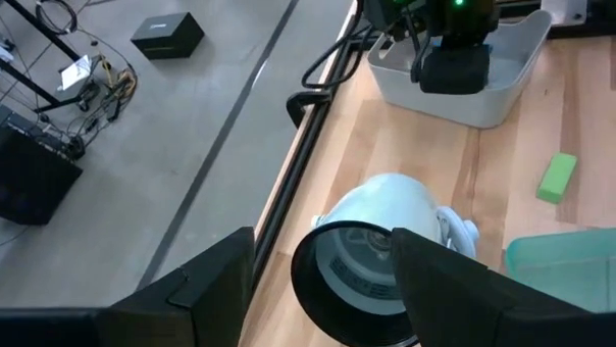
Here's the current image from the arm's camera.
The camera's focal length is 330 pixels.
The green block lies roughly 378 millimeters from the fingertips.
